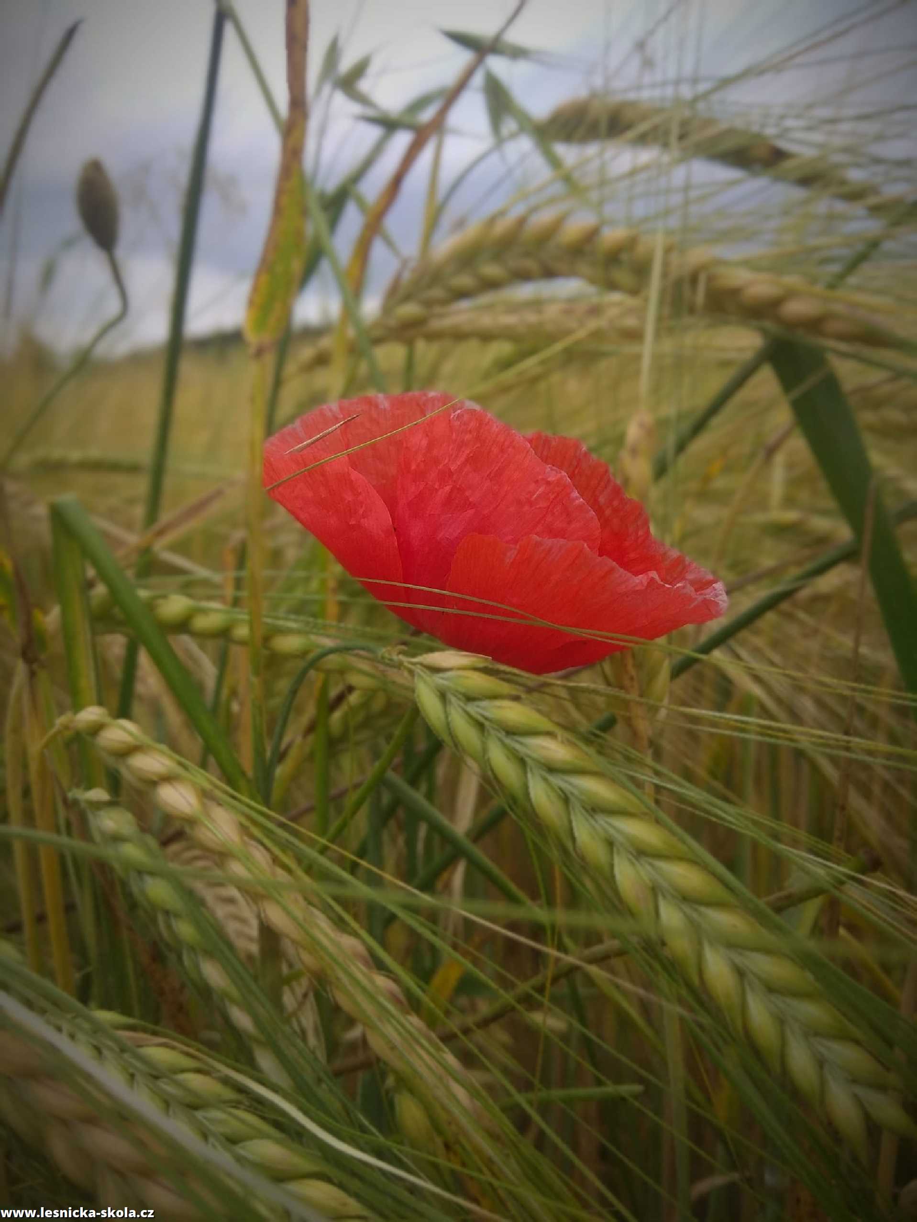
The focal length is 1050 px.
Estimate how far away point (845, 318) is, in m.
0.179
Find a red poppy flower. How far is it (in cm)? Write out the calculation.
Location: (484, 530)
Opposite edges: (271, 439), (712, 618)
Size in pixels = √((712 - 271)² + (618 - 439)²) = 476 px
True size ≈ 5.6 cm
Depth = focal length · true size / size in pixels = 1050 · 5.6 / 476 = 12.4 cm
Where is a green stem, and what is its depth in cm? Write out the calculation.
Location: (176, 329)
Opposite edges: (122, 715), (220, 11)
Size in pixels = √((220 - 122)² + (715 - 11)²) = 711 px
True size ≈ 13.1 cm
Depth = focal length · true size / size in pixels = 1050 · 13.1 / 711 = 19.3 cm
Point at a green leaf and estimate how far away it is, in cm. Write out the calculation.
Location: (150, 638)
Opposite edges: (62, 496), (248, 792)
Size in pixels = √((248 - 62)² + (792 - 496)²) = 350 px
True size ≈ 4.5 cm
Depth = focal length · true size / size in pixels = 1050 · 4.5 / 350 = 13.5 cm
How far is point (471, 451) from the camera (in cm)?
12.3
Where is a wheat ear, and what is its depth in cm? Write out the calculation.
Location: (707, 143)
Opposite edges: (553, 110), (905, 198)
Size in pixels = √((905 - 553)² + (198 - 110)²) = 363 px
True size ≈ 7.9 cm
Depth = focal length · true size / size in pixels = 1050 · 7.9 / 363 = 22.9 cm
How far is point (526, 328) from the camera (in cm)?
23.4
